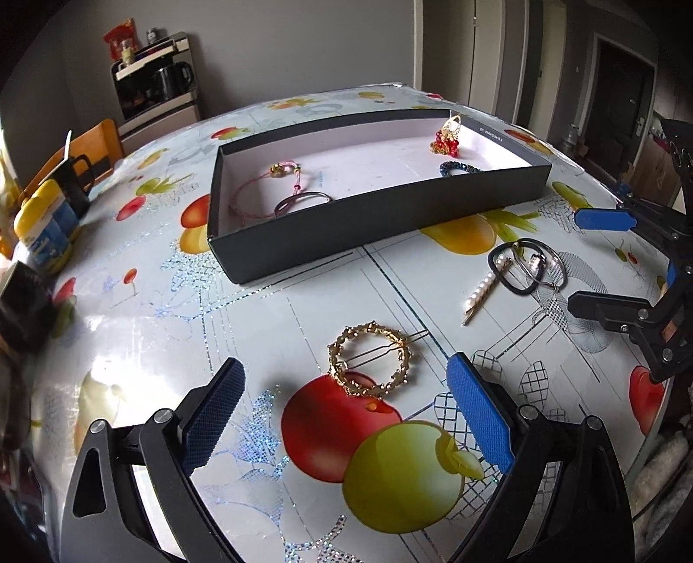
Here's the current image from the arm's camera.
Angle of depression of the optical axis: 51°
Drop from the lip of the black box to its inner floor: 37 mm
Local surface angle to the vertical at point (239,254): 3°
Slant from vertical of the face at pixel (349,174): 90°
